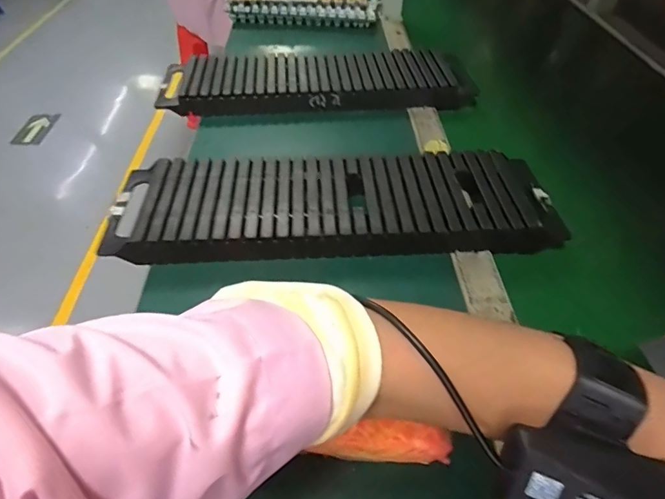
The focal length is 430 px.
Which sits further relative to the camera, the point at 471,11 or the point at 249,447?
the point at 471,11

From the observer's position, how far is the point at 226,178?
0.461 metres

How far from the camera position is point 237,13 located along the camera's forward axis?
2.718 ft

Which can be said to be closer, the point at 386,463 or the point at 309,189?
the point at 386,463

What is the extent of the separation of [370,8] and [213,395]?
0.855 metres

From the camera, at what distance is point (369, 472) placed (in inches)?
11.27

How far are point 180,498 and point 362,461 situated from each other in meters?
0.177

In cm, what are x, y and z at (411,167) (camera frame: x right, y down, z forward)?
(8.9, -9.1, 48.6)

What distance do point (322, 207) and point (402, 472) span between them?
25.2cm

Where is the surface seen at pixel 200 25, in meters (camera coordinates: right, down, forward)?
(-0.496, -0.841, 1.630)

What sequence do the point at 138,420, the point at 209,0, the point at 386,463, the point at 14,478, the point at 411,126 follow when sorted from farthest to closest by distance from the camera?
the point at 209,0 > the point at 411,126 > the point at 386,463 > the point at 138,420 > the point at 14,478

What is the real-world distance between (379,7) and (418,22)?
1.679m

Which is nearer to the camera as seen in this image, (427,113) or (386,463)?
(386,463)

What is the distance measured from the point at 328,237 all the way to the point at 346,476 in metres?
0.208

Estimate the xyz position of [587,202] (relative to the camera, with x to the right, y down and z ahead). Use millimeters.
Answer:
(553, -101, 939)

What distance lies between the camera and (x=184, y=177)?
0.464m

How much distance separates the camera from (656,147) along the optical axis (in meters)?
0.850

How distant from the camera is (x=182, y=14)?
160.3cm

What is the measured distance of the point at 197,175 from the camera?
1.529 ft

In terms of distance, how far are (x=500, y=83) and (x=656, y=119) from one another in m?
1.230

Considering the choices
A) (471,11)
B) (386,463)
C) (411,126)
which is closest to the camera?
(386,463)

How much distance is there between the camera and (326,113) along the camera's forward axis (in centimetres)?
60.9

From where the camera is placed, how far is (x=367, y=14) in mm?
812
